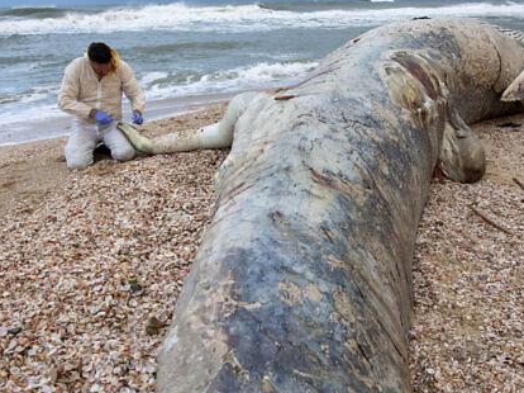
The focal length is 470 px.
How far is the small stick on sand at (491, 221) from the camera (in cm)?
341.3
